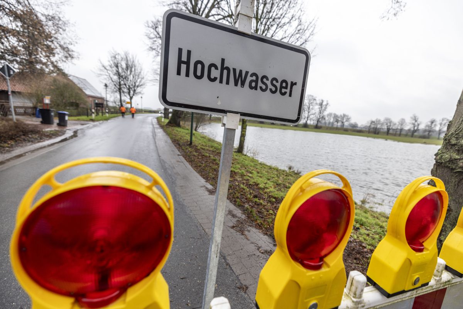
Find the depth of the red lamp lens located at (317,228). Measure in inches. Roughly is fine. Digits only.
22
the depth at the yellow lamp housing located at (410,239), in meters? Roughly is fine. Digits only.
0.63
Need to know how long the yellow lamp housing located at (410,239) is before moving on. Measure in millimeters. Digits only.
316
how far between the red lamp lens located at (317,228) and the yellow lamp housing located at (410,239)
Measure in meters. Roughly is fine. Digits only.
0.26
